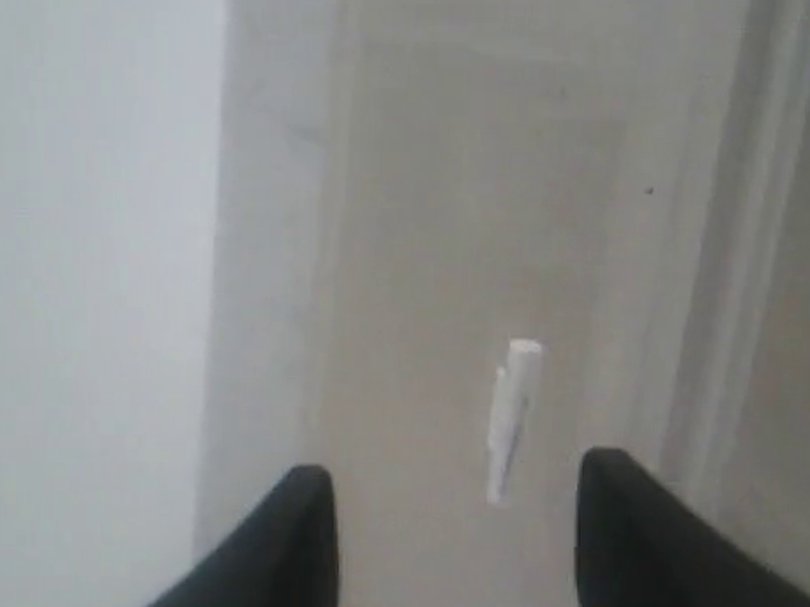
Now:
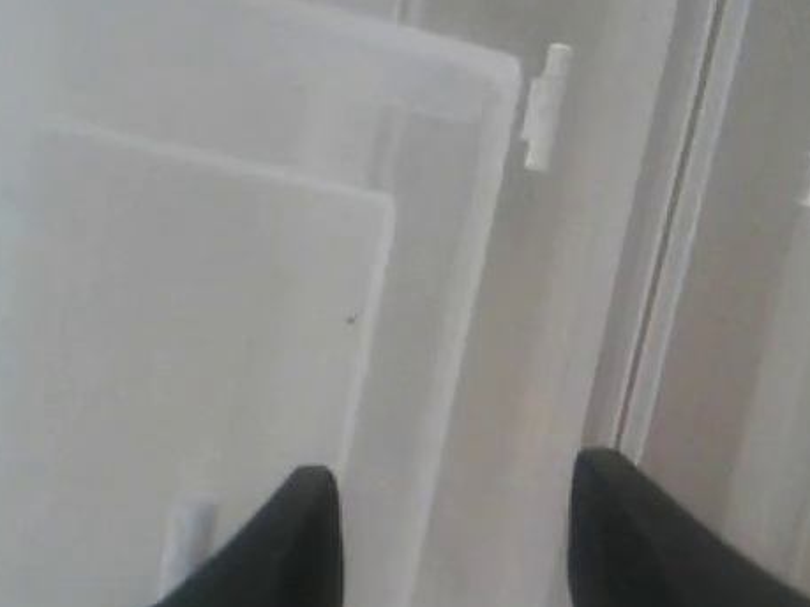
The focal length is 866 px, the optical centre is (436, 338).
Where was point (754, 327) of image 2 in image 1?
out of view
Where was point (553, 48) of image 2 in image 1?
out of view
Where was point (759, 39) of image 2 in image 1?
out of view
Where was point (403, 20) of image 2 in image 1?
out of view
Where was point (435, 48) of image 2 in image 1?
out of view
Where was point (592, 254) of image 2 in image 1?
out of view
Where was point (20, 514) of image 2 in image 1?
hidden
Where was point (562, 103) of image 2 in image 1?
out of view
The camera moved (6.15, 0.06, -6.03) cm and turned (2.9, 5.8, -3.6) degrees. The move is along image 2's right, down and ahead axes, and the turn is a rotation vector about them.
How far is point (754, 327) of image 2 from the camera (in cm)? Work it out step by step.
Same point in image 1: out of view, so can't triangulate
Depth by eye ≈ 24.8 cm
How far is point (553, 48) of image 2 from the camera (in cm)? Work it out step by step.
Same point in image 1: out of view, so can't triangulate
Depth by eye ≈ 23.0 cm
